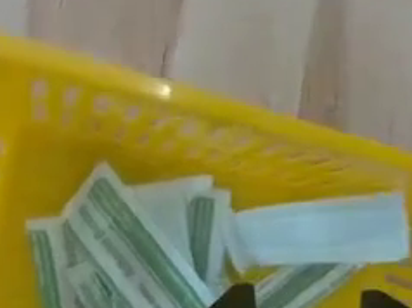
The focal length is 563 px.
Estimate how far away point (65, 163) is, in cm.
16.2
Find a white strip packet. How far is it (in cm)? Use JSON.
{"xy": [315, 227], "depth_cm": 16.5}
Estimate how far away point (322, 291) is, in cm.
19.1
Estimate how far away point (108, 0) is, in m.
0.17
